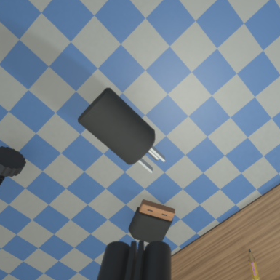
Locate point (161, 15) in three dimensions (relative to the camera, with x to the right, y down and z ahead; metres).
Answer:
(0.015, -0.081, 0.173)

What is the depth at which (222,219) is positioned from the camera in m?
0.234

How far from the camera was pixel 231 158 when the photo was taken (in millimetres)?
210

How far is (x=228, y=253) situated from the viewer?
24.8 centimetres

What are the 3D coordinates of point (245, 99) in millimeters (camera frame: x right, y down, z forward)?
(81, -31, 190)

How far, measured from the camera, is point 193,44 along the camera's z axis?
0.585 ft

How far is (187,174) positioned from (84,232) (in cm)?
11.1

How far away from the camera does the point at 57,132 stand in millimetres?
209

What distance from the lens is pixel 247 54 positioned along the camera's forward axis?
0.586ft

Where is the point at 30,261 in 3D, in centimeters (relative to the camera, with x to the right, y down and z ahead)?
(-10.4, 11.7, 26.2)

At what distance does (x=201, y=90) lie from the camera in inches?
7.48

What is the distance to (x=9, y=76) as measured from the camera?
0.638ft

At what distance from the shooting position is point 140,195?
8.98 inches

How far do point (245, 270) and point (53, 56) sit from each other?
26.4cm
